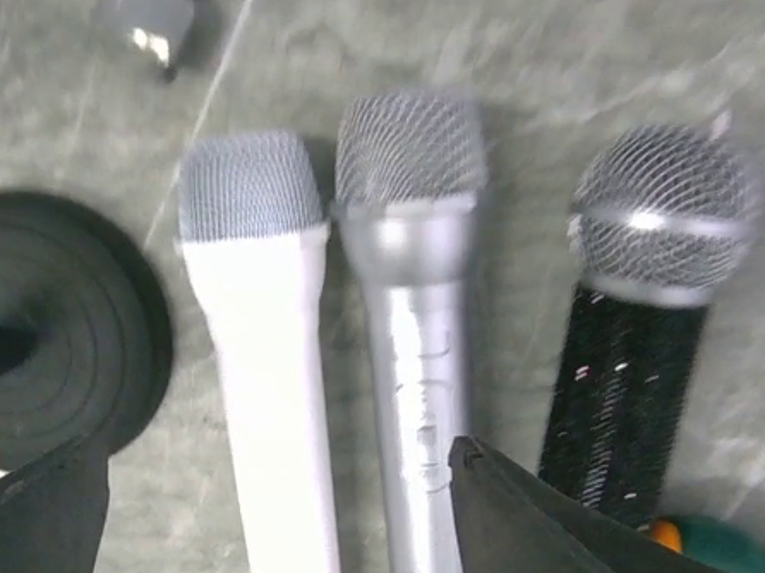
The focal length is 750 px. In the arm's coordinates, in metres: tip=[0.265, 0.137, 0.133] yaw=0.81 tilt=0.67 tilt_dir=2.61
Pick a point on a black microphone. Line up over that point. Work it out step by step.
Black microphone: pixel (666, 199)
Going straight down, the gripper lands at: (350, 332)
Offset right in the picture ≈ 0.090 m
Offset up in the picture ≈ 0.047 m
Picture right, in the arm's axes = (cos(yaw), sin(yaw)) = (cos(0.81), sin(0.81)) = (0.689, 0.724)
Picture up, in the arm's axes = (-sin(yaw), cos(yaw)) = (-0.724, 0.689)
Move = offset right × picture right + offset up × picture up = 0.090 × (0.689, 0.724) + 0.047 × (-0.724, 0.689) = (0.028, 0.098) m
Goal = tip + move = (0.265, 0.137) + (0.028, 0.098) = (0.293, 0.235) m
Length of the move = √(0.028² + 0.098²) = 0.102 m
Lined up before the move (within 0.02 m)? 0.102 ≥ 0.02, so no
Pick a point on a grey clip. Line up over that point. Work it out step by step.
Grey clip: pixel (146, 6)
Going straight down, the gripper lands at: (350, 332)
Offset right in the picture ≈ -0.063 m
Offset up in the picture ≈ 0.107 m
Picture right, in the arm's axes = (cos(yaw), sin(yaw)) = (cos(0.81), sin(0.81)) = (0.689, 0.724)
Picture up, in the arm's axes = (-sin(yaw), cos(yaw)) = (-0.724, 0.689)
Move = offset right × picture right + offset up × picture up = -0.063 × (0.689, 0.724) + 0.107 × (-0.724, 0.689) = (-0.121, 0.028) m
Goal = tip + move = (0.265, 0.137) + (-0.121, 0.028) = (0.144, 0.165) m
Length of the move = √((-0.121)² + 0.028²) = 0.124 m
Lined up before the move (within 0.02 m)? 0.124 ≥ 0.02, so no
